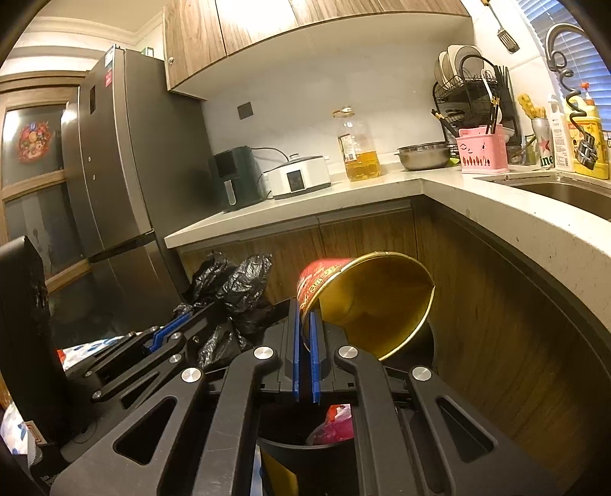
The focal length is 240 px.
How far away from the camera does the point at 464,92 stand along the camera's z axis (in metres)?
0.703

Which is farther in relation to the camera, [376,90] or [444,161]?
[376,90]

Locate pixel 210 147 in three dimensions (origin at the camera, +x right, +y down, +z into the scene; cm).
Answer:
(-56.3, -61.2, 124.5)

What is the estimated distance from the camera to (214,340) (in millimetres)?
137

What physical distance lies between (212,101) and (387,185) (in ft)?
3.951

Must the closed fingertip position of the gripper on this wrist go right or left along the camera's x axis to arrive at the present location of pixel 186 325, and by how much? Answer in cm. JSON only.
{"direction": "left", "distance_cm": 7.5}

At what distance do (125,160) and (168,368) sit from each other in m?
0.949

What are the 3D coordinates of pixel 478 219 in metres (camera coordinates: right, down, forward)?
(0.264, -0.046, 0.285)

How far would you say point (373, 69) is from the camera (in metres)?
0.936

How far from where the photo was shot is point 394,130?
104.2 centimetres

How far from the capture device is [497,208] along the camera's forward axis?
221mm

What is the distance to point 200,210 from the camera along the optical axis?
43.92 inches

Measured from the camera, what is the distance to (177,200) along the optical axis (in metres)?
0.962

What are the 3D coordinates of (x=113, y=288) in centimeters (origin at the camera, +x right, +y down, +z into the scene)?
(-98.6, 20.0, 92.0)

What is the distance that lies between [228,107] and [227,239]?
888mm

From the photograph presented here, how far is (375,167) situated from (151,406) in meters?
1.036

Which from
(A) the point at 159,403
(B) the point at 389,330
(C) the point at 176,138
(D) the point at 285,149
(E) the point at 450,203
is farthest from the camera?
(D) the point at 285,149

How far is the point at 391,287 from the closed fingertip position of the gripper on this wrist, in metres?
0.060

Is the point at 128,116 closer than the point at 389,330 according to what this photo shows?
No

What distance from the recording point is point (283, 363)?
7.9cm

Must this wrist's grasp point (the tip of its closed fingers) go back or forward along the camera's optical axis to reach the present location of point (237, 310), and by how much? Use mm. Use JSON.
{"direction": "forward", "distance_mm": 25}

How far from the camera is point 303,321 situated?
0.351ft

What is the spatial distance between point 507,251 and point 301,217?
1.910 feet

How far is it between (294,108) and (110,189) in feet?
3.237

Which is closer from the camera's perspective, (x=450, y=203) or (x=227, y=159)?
(x=450, y=203)

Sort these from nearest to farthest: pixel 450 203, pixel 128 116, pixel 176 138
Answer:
pixel 450 203, pixel 128 116, pixel 176 138

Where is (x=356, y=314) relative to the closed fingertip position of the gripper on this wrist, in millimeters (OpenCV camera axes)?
(35, 8, 25)
